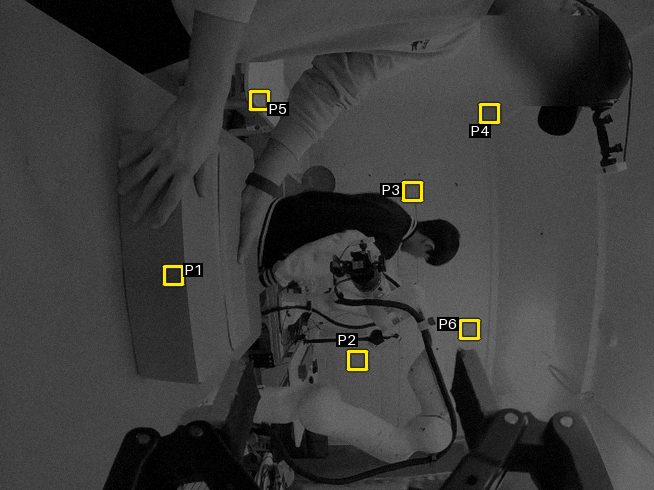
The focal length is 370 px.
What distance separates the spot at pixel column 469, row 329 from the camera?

Around 3.06 m.

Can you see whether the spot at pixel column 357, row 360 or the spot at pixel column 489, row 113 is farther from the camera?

The more distant is the spot at pixel column 357, row 360.

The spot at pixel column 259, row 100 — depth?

1.24 m from the camera.

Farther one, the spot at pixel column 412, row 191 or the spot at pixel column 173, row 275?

The more distant is the spot at pixel column 412, row 191.

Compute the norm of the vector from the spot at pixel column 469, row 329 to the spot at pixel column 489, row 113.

About 1.89 m apart.

